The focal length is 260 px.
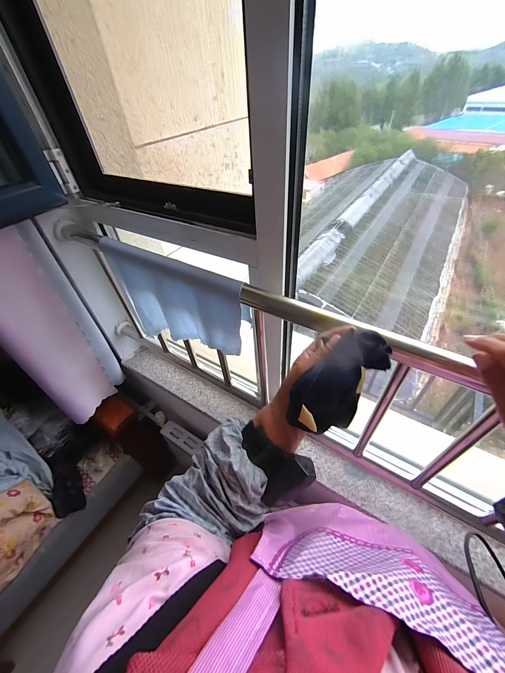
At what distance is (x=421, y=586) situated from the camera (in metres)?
0.21

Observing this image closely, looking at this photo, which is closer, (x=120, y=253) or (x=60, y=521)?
(x=120, y=253)

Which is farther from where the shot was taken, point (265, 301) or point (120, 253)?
point (120, 253)

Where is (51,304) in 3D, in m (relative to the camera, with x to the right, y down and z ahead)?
(-0.521, -0.083, 0.687)

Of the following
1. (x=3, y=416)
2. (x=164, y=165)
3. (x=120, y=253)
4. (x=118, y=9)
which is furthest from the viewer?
(x=3, y=416)

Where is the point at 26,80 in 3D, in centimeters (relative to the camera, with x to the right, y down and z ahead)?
(-44.3, -50.3, 52.0)

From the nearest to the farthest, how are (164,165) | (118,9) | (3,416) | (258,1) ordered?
1. (258,1)
2. (118,9)
3. (164,165)
4. (3,416)

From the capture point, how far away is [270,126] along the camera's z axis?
0.33 meters

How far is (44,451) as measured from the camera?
2.921 feet

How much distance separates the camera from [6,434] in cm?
80.8

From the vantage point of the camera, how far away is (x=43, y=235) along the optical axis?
67.5 cm

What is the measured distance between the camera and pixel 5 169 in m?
0.55

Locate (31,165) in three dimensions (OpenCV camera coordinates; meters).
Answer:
(-0.435, -0.337, 0.521)

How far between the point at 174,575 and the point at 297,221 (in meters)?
0.45

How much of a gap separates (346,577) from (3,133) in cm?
83.9

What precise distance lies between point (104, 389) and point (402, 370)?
899 mm

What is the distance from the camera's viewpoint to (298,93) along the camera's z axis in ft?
1.00

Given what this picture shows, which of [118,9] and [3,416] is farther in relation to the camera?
[3,416]

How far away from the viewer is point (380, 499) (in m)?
0.65

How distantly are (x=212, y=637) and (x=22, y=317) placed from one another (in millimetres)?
751

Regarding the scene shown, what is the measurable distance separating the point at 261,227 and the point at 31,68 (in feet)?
1.87

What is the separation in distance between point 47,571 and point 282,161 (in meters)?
1.34

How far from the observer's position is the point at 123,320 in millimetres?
927
